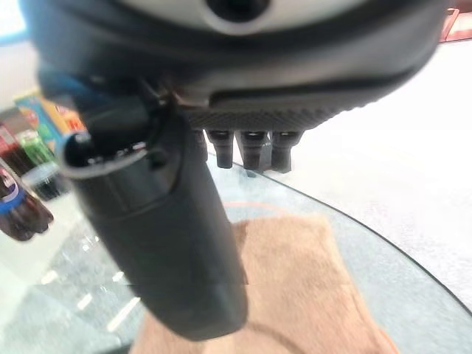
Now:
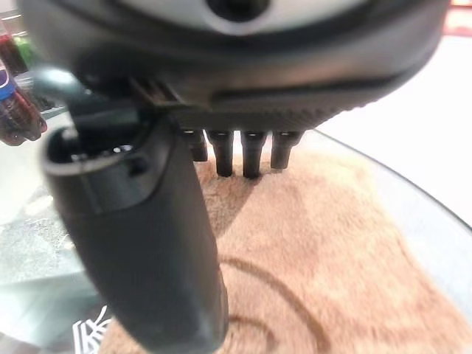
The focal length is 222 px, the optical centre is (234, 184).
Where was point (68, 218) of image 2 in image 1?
on the gripper
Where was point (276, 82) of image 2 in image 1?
on the gripper
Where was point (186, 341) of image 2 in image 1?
on the gripper
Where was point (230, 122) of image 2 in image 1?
on the gripper
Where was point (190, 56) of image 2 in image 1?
on the gripper
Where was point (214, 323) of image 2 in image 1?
on the gripper
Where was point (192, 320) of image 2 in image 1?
on the gripper
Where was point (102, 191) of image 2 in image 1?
on the gripper
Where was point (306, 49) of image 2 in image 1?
on the gripper
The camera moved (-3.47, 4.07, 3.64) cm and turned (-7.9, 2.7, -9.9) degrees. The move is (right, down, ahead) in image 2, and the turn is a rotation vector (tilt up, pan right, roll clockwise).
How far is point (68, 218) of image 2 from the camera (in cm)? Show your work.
Match in image 1: it moves with the camera, so can't triangulate
Depth by eye: about 4.8 cm
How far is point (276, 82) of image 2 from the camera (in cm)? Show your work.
Match in image 1: it moves with the camera, so can't triangulate
Depth by eye: about 5.2 cm
